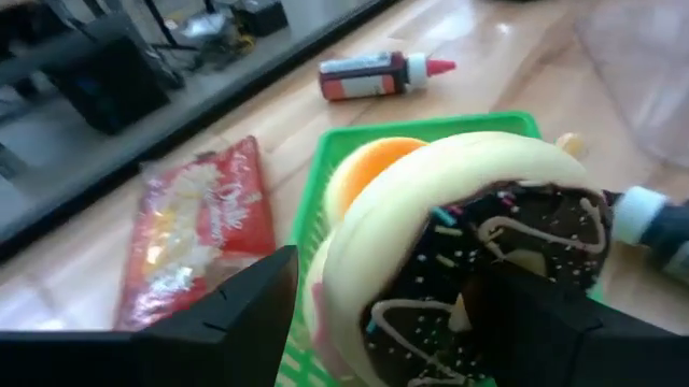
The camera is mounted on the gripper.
Operator: Compared with the chocolate-iced doughnut near (486,268), is the gripper farther left? (Y/N)
Robot: Y
Operator: Left or right: which way does the chocolate-iced doughnut near (486,268) travel to reach the orange-iced doughnut near (370,161) in this shot?
Robot: Left
Operator: Which vertical direction in the image is the orange-iced doughnut near (370,161) from the chocolate-iced doughnut near (486,268)? Answer up or down.
Robot: Up
Operator: Against the chocolate-iced doughnut near (486,268), is the orange-iced doughnut near (370,161) farther from or nearer to the camera? Reply farther or closer.
Robot: Farther
